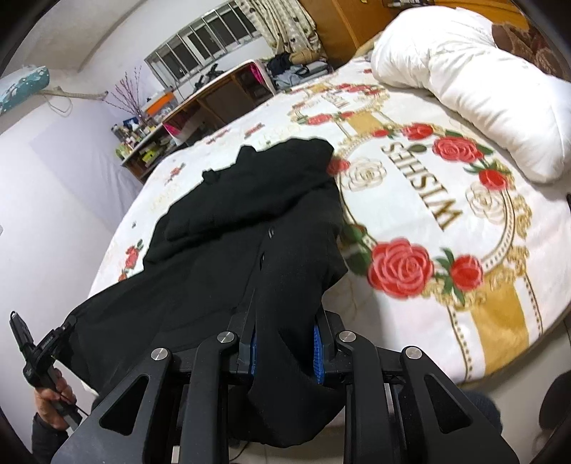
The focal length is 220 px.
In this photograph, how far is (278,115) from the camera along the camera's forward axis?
0.889m

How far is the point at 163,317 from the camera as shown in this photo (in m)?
0.343

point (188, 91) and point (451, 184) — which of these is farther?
point (188, 91)

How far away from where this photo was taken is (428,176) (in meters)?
0.331

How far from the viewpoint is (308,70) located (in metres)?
1.337

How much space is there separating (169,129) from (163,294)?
1418 millimetres

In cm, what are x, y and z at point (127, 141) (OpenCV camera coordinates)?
(-157.5, -98.6, 162.8)

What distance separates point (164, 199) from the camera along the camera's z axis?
87.7 cm

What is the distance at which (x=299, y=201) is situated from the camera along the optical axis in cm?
38.5

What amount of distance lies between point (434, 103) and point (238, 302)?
0.734 m

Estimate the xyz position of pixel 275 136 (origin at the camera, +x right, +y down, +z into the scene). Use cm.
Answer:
(-3.0, -36.9, 72.4)

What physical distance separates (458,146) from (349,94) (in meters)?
0.556

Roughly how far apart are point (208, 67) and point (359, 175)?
2.030 metres

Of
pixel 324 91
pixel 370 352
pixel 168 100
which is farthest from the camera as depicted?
pixel 168 100

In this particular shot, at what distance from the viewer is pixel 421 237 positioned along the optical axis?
0.274 m

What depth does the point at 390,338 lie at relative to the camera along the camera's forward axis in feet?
0.714

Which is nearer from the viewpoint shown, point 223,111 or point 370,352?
point 370,352
